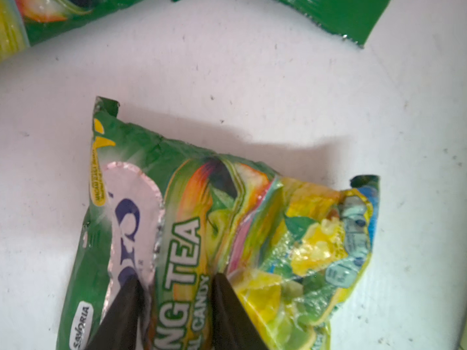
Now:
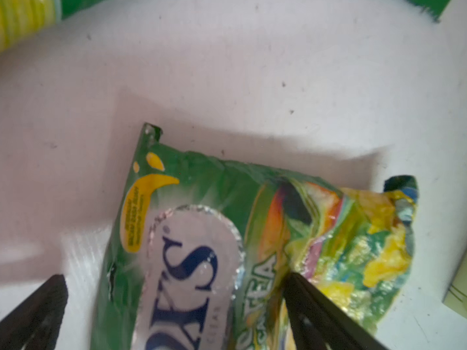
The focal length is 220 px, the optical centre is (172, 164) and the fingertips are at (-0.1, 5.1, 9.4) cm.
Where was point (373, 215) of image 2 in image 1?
[298, 201]
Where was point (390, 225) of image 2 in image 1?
[322, 216]
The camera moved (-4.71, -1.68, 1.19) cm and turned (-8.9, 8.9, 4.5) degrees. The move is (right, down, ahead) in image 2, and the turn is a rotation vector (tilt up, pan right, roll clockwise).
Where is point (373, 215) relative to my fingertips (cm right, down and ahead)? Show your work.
Match in image 1: (298, 201)
Lens distortion: small
With the camera's turn undone = (298, 201) rotated by (8.9, -8.9, -4.5) degrees = (256, 157)
Parallax in x = 256 - 373 = -117 px
Pixels from centre = 256 - 172 = 84 px
Depth = (focal length × move right - pixels from centre × move ahead) / parallax = (220 × (-4.71) - 84 × 1.19) / (-117) = (-1036.2 - 99.96) / (-117) = -1136.16 / (-117) = 9.7 cm
Right of the camera ≈ 8.9 cm
Down from the camera ≈ 2.1 cm
From the fingertips = (right, down, depth) - fingertips = (8.9, 2.1, 9.7) - (-0.1, 5.1, 9.4) = (9.0, -3.0, 0.3) cm
Is that point where the fingertips would close? no
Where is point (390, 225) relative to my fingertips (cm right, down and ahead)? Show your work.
Match in image 1: (322, 216)
Lens distortion: small
With the camera's turn undone = (322, 216) rotated by (8.9, -8.9, -4.5) degrees = (276, 169)
Parallax in x = 276 - 390 = -114 px
Pixels from centre = 276 - 172 = 104 px
Depth = (focal length × move right - pixels from centre × move ahead) / parallax = (220 × (-4.71) - 104 × 1.19) / (-114) = (-1036.2 - 123.76) / (-114) = -1159.96 / (-114) = 10.2 cm
Right of the camera ≈ 10.2 cm
Down from the camera ≈ 2.7 cm
From the fingertips = (right, down, depth) - fingertips = (10.2, 2.7, 10.2) - (-0.1, 5.1, 9.4) = (10.3, -2.4, 0.8) cm
Is that point where the fingertips would close? no
